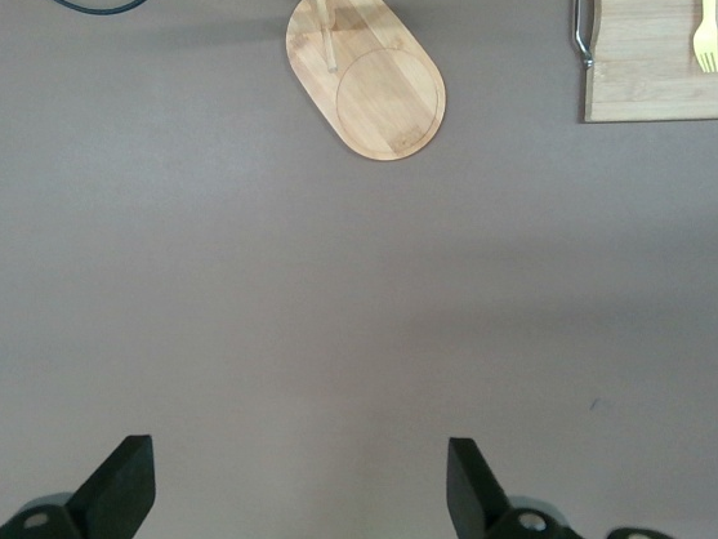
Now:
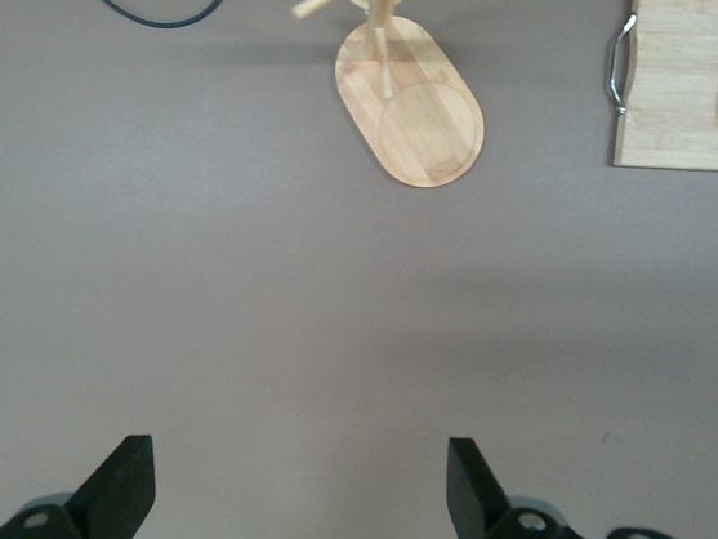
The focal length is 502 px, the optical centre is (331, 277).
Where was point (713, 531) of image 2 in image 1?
[710, 490]
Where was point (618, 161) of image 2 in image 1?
[589, 118]
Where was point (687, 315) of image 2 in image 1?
[671, 272]
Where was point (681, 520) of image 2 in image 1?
[676, 481]
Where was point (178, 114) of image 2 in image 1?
[129, 104]
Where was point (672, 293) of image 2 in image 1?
[654, 251]
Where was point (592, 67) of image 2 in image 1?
[555, 20]
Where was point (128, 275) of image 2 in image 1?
[94, 273]
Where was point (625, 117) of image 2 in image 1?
[594, 70]
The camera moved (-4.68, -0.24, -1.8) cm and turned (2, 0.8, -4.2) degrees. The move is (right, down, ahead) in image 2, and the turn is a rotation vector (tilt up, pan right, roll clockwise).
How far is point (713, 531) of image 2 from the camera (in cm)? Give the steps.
In image 1: (710, 490)
Lens distortion: small
With the camera's turn undone = (710, 490) rotated by (-2, -0.8, 4.2) degrees = (688, 536)
Shift in x = 688 - 713 = -25 px
Pixels from centre = 688 - 331 = 357 px
Depth = (focal length × move right - pixels from centre × move ahead) / shift = (502 × (-4.68) - 357 × (-1.8)) / (-25) = (-2349.36 - (-642.6)) / (-25) = -1706.76 / (-25) = 68.3 cm
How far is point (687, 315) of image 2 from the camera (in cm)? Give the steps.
In image 1: (671, 272)
Lens distortion: small
With the camera's turn undone = (671, 272) rotated by (-2, -0.8, 4.2) degrees = (660, 314)
Shift in x = 660 - 687 = -27 px
Pixels from centre = 660 - 331 = 329 px
Depth = (focal length × move right - pixels from centre × move ahead) / shift = (502 × (-4.68) - 329 × (-1.8)) / (-27) = (-2349.36 - (-592.2)) / (-27) = -1757.16 / (-27) = 65.1 cm
